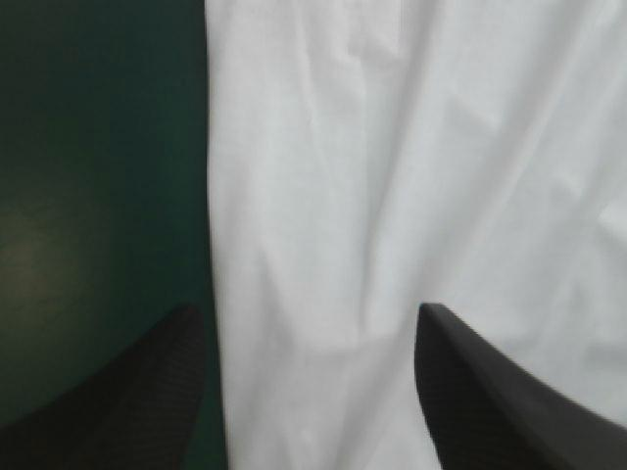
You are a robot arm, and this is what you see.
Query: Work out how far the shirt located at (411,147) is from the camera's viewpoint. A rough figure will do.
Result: 265 millimetres
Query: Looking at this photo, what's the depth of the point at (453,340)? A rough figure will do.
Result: 96 millimetres
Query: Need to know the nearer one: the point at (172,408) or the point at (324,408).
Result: the point at (172,408)
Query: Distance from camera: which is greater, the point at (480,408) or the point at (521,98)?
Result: the point at (521,98)
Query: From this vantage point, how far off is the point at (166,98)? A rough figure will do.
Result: 249 millimetres
